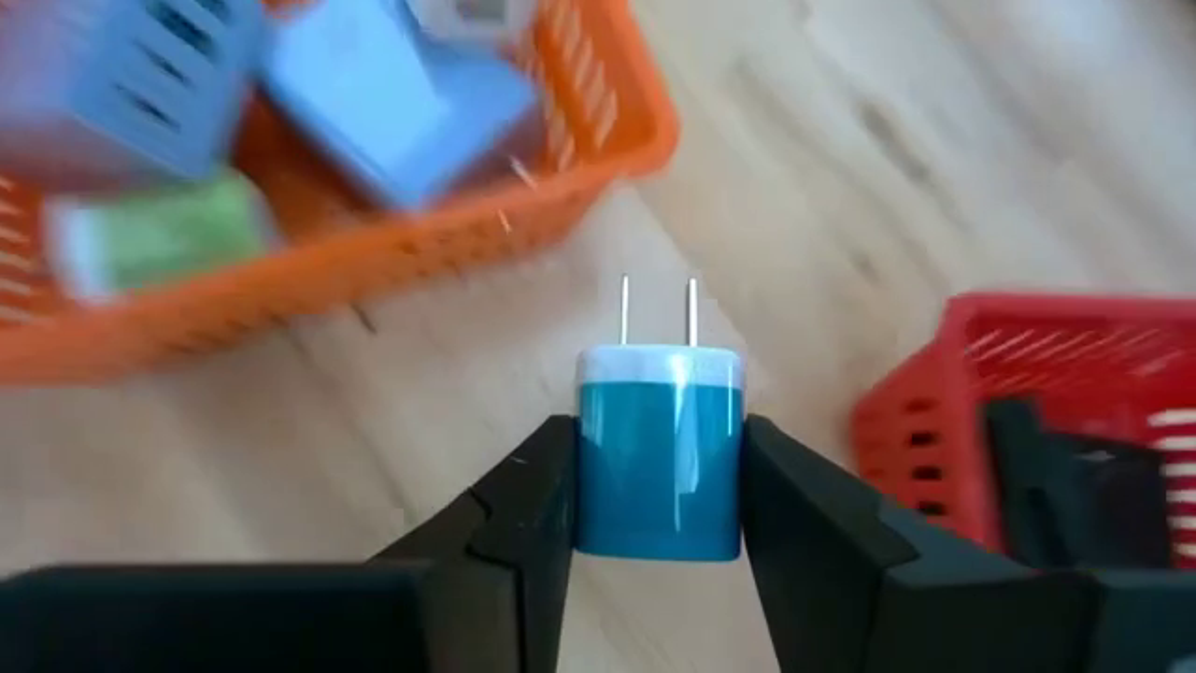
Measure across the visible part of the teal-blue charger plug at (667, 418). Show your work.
True size ≈ 2.6 cm
Edges: (579, 418), (742, 419)
Size in pixels = √((742 − 579)² + (419 − 418)²) = 163 px
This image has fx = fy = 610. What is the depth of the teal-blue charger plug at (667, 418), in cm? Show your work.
Distance = focal length × true size ÷ size in pixels = 610 × 2.6 ÷ 163 = 9.7 cm
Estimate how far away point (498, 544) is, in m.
0.062
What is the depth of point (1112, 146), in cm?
20.0
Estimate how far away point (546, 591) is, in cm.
7.7
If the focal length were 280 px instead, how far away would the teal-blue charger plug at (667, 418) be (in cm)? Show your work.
Distance = focal length × true size ÷ size in pixels = 280 × 2.6 ÷ 163 = 4.5 cm
